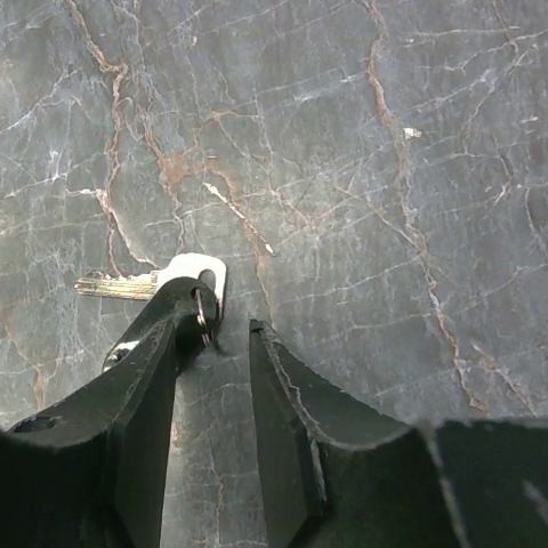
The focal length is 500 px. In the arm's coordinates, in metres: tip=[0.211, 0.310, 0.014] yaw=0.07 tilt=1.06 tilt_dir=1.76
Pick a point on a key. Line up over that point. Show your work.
Key: pixel (152, 281)
Going straight down, the gripper lands at: (215, 331)
Error right in the picture ≈ -0.022 m
Error up in the picture ≈ 0.018 m
Picture right, in the arm's axes = (cos(yaw), sin(yaw)) = (cos(0.07), sin(0.07)) = (0.998, 0.070)
Picture up, in the arm's axes = (-sin(yaw), cos(yaw)) = (-0.070, 0.998)
Move = error right × picture right + error up × picture up = -0.022 × (0.998, 0.070) + 0.018 × (-0.070, 0.998) = (-0.023, 0.016) m
Goal = tip + move = (0.211, 0.310) + (-0.023, 0.016) = (0.188, 0.326) m
Distance to move = √((-0.023)² + 0.016²) = 0.028 m
Lined up before moving (within 0.02 m)? 0.028 ≥ 0.02, so no
